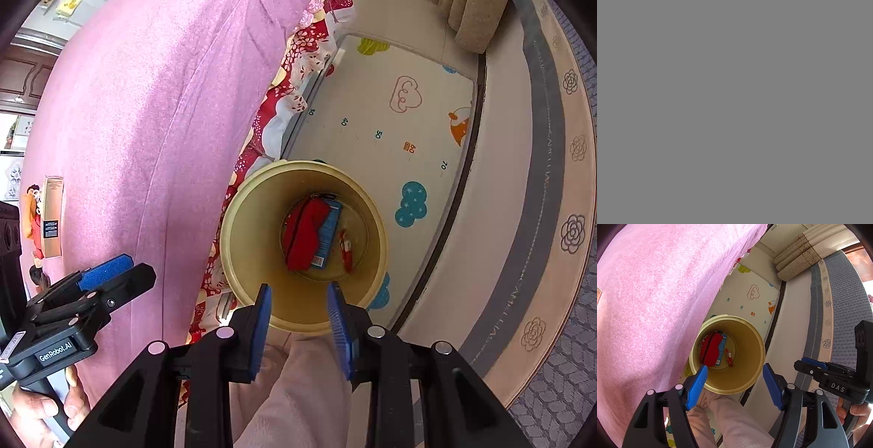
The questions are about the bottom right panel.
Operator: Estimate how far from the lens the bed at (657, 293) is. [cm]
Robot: about 8.6 cm
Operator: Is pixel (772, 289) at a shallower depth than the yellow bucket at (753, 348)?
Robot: nope
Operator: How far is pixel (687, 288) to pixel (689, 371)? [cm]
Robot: about 55.2 cm
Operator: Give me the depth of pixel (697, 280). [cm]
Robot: about 12.0 cm
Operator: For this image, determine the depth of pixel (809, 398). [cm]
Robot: about 6.0 cm
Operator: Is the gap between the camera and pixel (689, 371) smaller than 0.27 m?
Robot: nope
